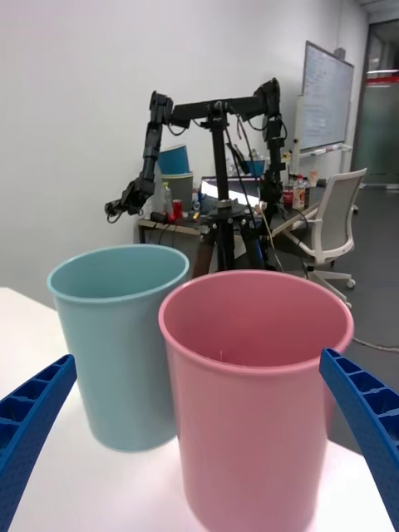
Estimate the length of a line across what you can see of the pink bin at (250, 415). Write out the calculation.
Real size ≈ 12.9 cm
Opposite edges: (174, 401), (330, 401)
Size in the image = 330 − 174 = 156 px
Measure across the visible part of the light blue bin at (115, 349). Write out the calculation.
Real size ≈ 26.1 cm
Opposite edges: (104, 445), (120, 246)
Size in the image = √((120 − 104)² + (445 − 246)²) = 200 px
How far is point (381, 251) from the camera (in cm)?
323.0
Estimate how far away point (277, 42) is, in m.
2.93
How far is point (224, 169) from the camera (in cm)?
87.6
